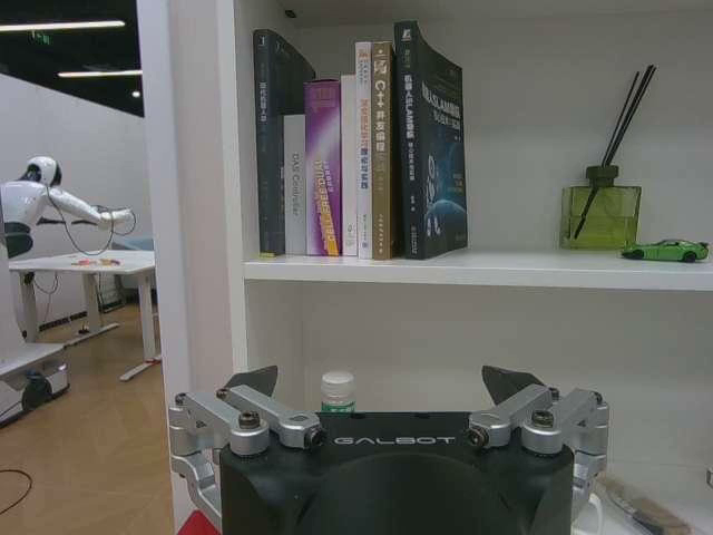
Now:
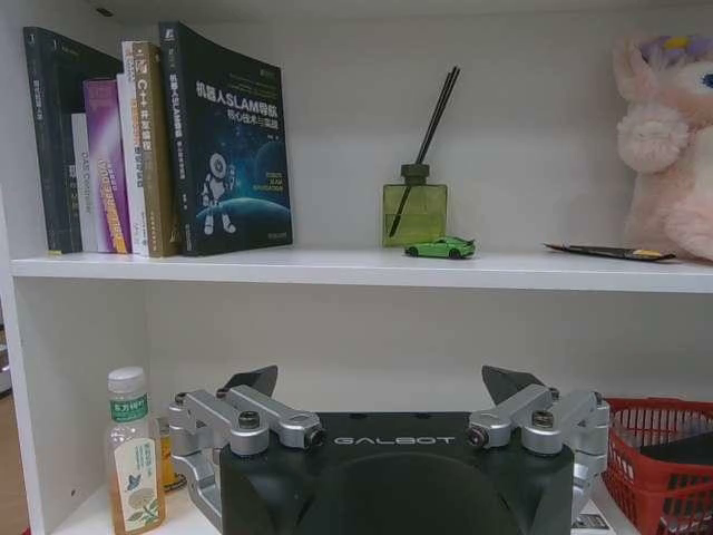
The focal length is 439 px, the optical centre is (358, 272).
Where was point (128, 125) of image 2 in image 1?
[353, 126]
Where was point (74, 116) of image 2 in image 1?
[288, 117]
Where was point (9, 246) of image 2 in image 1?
[242, 249]
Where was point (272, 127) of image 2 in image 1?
[456, 128]
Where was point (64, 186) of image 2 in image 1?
[277, 188]
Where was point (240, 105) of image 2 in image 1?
[439, 106]
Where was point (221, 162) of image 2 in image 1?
[432, 163]
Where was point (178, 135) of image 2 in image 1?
[410, 136]
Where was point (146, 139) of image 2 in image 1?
[380, 141]
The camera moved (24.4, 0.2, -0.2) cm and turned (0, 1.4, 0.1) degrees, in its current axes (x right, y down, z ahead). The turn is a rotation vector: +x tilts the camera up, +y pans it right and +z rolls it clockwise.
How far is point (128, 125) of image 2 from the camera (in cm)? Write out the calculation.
In image 1: (353, 126)
Lens distortion: small
Corrected for the turn = (353, 126) rotated by (0, -1.4, -0.1) degrees = (342, 126)
Parallax in x = 342 - 128 = 214 px
Pixels from centre = 342 - 358 = -16 px
Depth = (focal length * move right - pixels from centre * move ahead) / parallax = (439 * 24.4 - (-16) * (-0.2)) / 214 = (10711.6 - 3.2) / 214 = 10708.4 / 214 = 50.0 cm
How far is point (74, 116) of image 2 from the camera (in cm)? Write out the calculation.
In image 1: (288, 117)
Lens distortion: small
Corrected for the turn = (288, 117) rotated by (0, -1.4, -0.1) degrees = (277, 116)
Parallax in x = 277 - 74 = 203 px
Pixels from centre = 277 - 358 = -81 px
Depth = (focal length * move right - pixels from centre * move ahead) / parallax = (439 * 24.4 - (-81) * (-0.2)) / 203 = (10711.6 - 16.2) / 203 = 10695.4 / 203 = 52.7 cm
